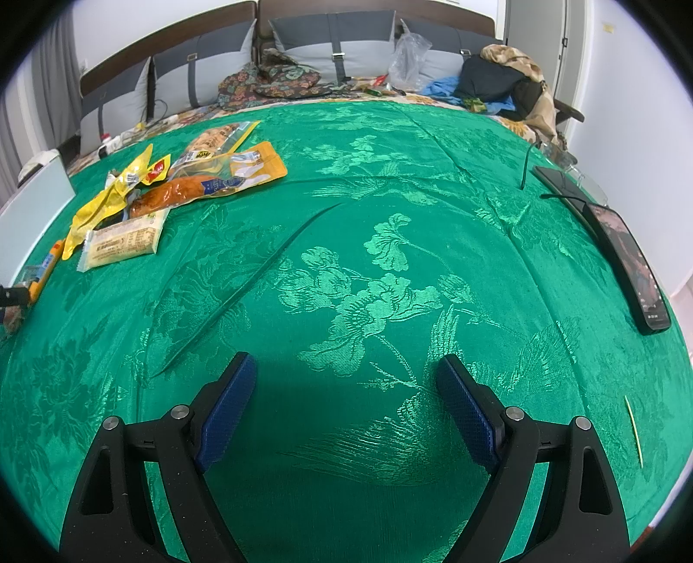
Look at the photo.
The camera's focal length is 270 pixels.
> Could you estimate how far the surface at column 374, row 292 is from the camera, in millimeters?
147 millimeters
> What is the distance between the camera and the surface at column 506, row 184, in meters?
0.237 meters
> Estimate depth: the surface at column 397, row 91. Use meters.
0.859 meters
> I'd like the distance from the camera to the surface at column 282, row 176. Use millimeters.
214 millimeters
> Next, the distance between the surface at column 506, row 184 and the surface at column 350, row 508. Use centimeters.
30.9 centimeters
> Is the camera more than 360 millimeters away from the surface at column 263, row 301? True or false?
False
